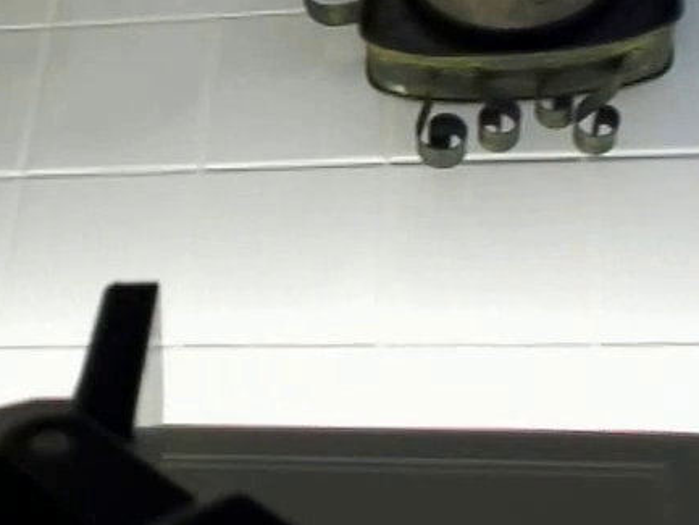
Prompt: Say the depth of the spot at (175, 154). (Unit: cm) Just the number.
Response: 71.6

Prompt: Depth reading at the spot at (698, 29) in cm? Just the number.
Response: 71.6

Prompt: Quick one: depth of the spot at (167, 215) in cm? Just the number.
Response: 69.9

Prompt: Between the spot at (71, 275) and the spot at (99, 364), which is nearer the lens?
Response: spot at (99, 364)

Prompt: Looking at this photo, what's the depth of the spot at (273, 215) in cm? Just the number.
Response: 69.3

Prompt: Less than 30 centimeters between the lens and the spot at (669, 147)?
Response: no

